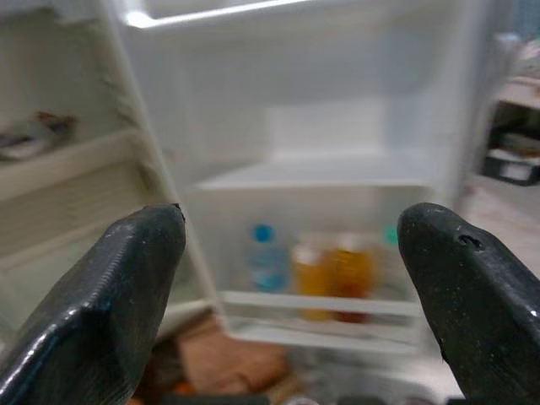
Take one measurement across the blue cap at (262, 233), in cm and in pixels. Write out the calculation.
Actual span ~ 3.5 cm
Edges: (252, 233), (273, 233)
Span in the image = 273 - 252 = 21 px
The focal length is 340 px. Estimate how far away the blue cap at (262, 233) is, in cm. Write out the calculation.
Depth = focal length * actual span / span in the image = 340 * 3.5 / 21 = 56.7 cm
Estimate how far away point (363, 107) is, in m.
0.44
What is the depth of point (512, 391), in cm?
6.1
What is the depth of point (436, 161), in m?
0.38
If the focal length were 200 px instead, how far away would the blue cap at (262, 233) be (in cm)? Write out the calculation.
Depth = focal length * actual span / span in the image = 200 * 3.5 / 21 = 33.3 cm
